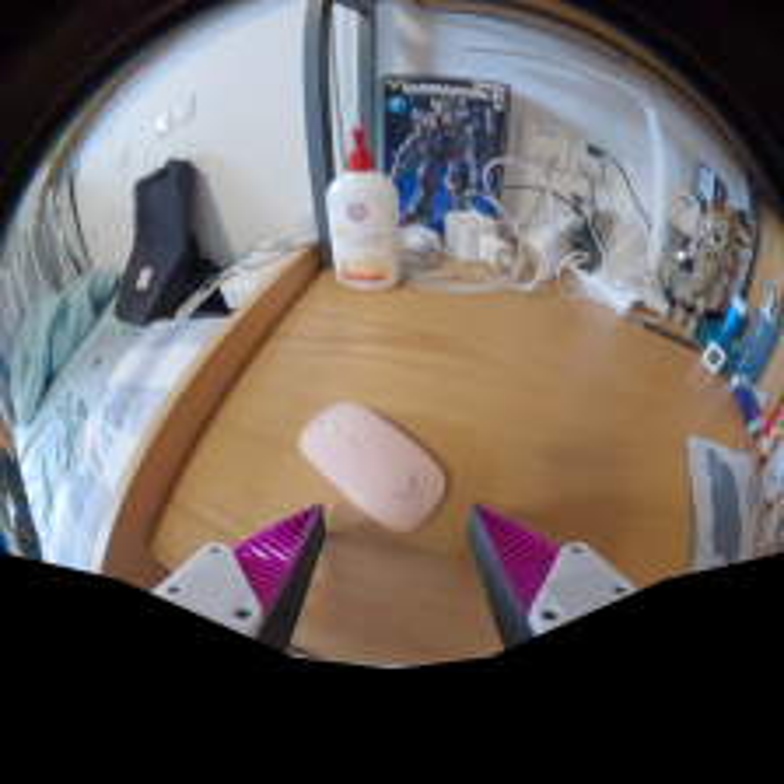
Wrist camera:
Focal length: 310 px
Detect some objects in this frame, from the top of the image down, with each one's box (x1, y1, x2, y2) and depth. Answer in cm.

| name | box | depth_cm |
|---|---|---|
| white lotion bottle | [326, 126, 399, 290] | 28.1 |
| white power adapter | [444, 210, 497, 262] | 38.9 |
| white power adapter | [522, 214, 578, 280] | 35.0 |
| white power adapter | [480, 234, 511, 273] | 38.6 |
| white power strip | [567, 266, 640, 315] | 35.5 |
| pink computer mouse | [298, 402, 444, 532] | 21.1 |

